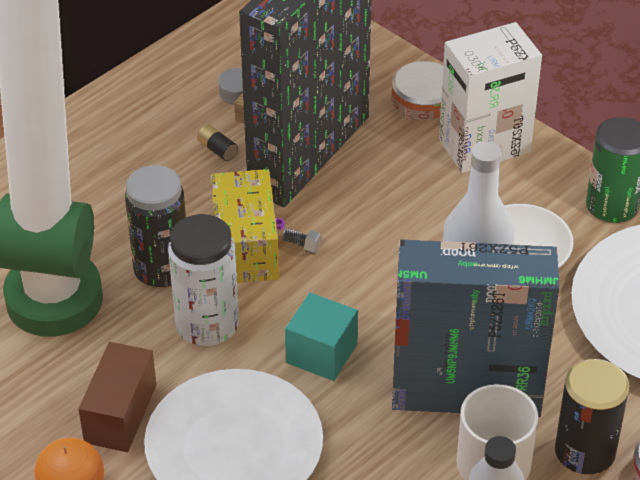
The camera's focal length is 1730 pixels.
**Question:** How far away does the box at (302, 85) sit from the point where this was shot?
**Answer:** The distance between the lens and the box at (302, 85) is 2.0m.

**Question:** Could you estimate how far the jar at (153, 221) is from the camera?
**Answer:** The distance from the camera to the jar at (153, 221) is 2.0m.

**Question:** The bolt at (304, 239) is how far from the camera?
**Answer:** The camera is separated from the bolt at (304, 239) by 2.1m.

**Question:** How far from the camera would you say the block at (117, 396) is?
**Answer:** Seen from the camera, the block at (117, 396) lies at a depth of 1.8m.

